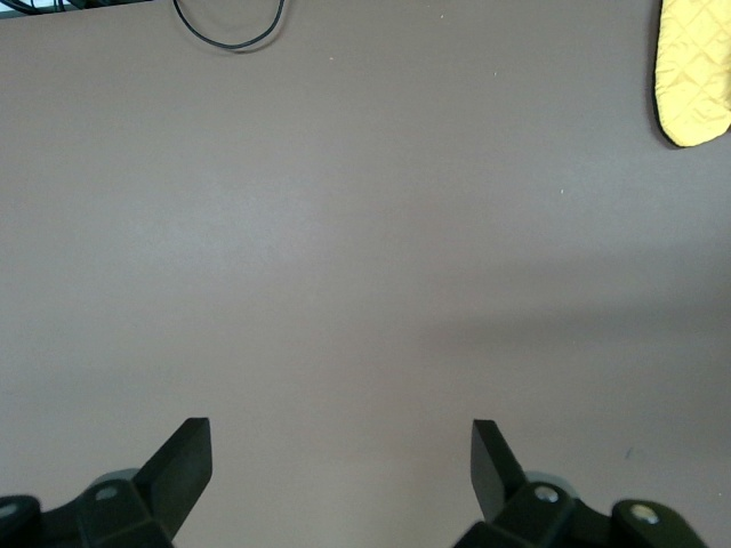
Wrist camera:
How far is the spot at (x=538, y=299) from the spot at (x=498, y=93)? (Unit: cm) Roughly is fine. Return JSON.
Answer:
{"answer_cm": 28}
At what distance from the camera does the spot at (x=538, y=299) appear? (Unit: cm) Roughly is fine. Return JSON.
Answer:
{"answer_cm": 60}
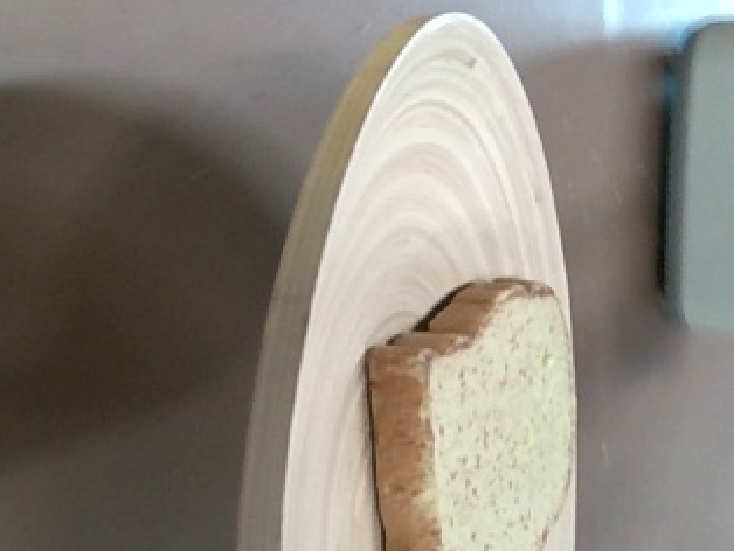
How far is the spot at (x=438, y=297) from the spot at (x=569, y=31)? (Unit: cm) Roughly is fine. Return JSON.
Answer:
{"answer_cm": 34}
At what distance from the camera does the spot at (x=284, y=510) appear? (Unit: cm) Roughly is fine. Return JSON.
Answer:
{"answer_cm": 15}
